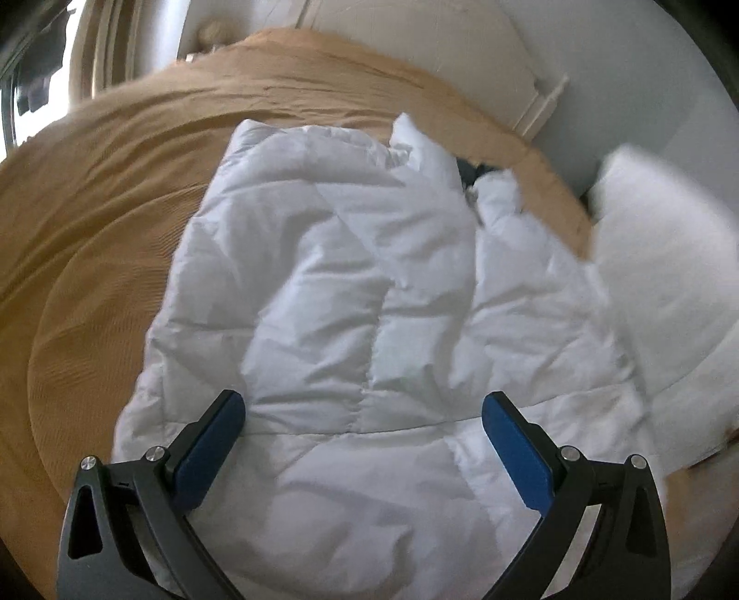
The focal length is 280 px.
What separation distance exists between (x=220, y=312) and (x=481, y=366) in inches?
6.06

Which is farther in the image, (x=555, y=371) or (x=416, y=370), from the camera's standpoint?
(x=555, y=371)

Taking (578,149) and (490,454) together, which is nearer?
(490,454)

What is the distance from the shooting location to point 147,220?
0.492 feet

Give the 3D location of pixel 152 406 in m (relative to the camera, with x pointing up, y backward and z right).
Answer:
(-0.044, -0.097, -0.097)

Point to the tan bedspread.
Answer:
(106, 194)

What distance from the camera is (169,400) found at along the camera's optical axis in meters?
0.101

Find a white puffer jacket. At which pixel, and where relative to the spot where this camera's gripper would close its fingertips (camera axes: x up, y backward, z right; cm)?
[351,296], offset (4.1, -1.8, -0.7)

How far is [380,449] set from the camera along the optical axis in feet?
0.409

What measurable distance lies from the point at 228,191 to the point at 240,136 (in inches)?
2.76

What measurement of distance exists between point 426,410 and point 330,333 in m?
0.064

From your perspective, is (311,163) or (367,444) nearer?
(367,444)

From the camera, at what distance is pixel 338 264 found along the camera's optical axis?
154 mm

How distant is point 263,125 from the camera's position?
18.7 cm

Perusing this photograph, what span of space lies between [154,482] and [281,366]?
8.3 centimetres

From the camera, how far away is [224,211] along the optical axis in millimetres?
144

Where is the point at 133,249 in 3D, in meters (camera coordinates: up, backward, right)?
(0.039, -0.139, -0.153)

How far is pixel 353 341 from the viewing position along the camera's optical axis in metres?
0.140

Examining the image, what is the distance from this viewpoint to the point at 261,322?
0.135 metres
